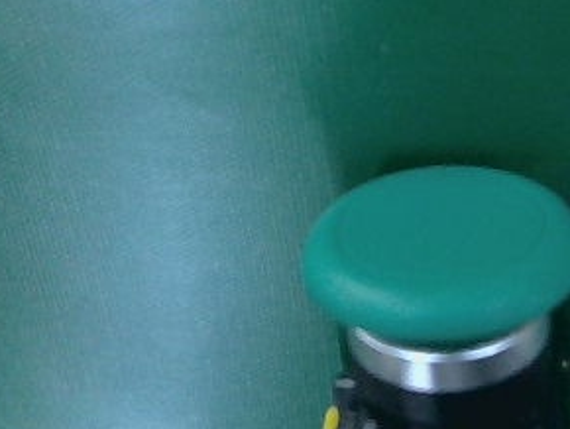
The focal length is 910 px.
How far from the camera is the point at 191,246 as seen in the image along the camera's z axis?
15.4cm

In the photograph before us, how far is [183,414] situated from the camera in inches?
6.72

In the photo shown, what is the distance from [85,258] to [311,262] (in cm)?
5.2

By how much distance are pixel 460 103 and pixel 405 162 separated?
0.042 feet

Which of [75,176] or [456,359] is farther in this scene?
[75,176]

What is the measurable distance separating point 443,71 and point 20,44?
0.065 metres

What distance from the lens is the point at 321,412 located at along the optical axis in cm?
16.4

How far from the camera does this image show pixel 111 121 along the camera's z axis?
0.148 m

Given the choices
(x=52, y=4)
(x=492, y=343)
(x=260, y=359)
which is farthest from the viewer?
(x=260, y=359)

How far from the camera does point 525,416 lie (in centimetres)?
12.4

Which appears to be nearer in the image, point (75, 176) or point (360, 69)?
point (360, 69)

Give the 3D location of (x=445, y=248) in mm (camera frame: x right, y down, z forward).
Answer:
(21, 5, 118)

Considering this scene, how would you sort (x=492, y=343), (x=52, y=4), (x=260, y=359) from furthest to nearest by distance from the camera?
(x=260, y=359)
(x=52, y=4)
(x=492, y=343)

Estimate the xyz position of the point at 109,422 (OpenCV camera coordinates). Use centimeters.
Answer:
(-3.1, 3.7, 17.6)

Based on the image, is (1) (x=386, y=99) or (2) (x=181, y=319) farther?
(2) (x=181, y=319)

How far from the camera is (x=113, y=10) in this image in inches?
5.47

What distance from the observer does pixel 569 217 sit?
0.395ft

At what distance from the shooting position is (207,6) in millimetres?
135

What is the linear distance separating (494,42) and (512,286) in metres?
0.036

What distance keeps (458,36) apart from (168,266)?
2.48 inches

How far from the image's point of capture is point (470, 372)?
0.383ft

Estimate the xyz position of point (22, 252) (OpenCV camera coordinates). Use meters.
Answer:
(-0.044, 0.006, 0.163)

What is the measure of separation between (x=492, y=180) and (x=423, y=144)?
0.013m
